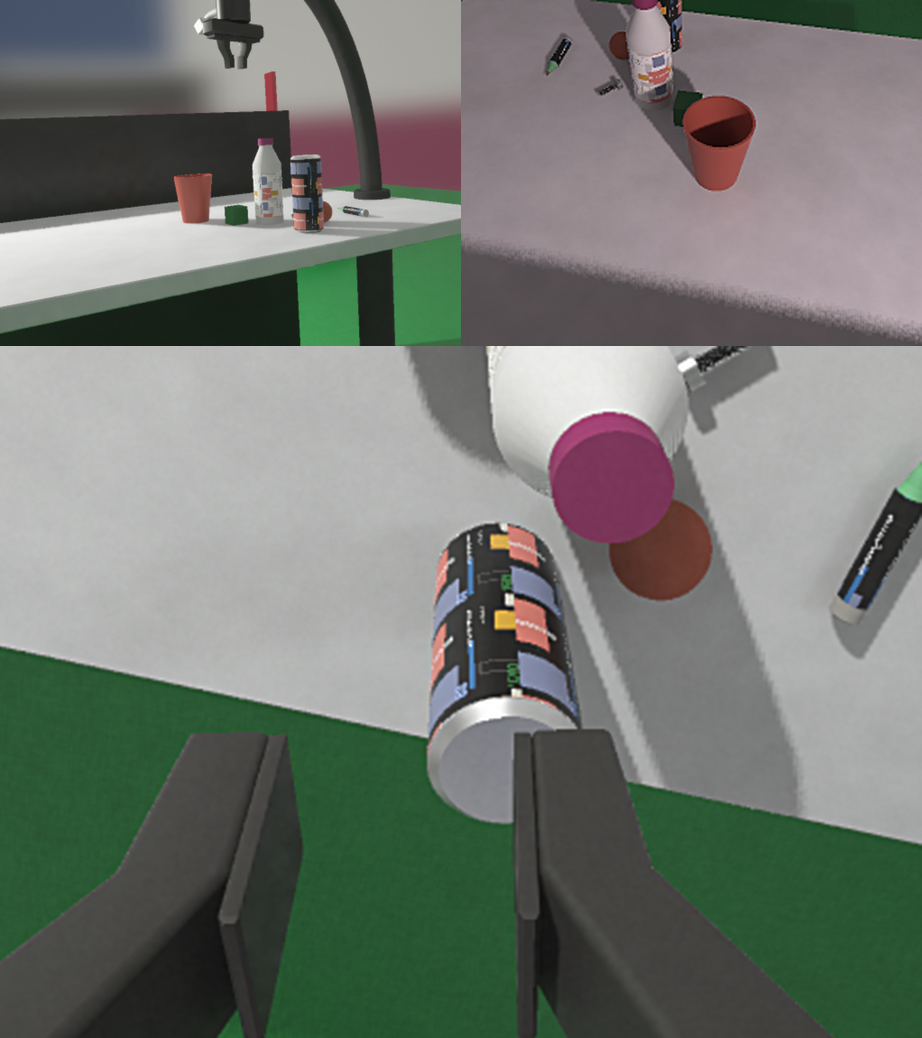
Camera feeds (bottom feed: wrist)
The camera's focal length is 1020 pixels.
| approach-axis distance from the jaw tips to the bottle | 0.167 metres. |
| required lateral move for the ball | Right. |
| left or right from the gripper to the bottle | Right. |
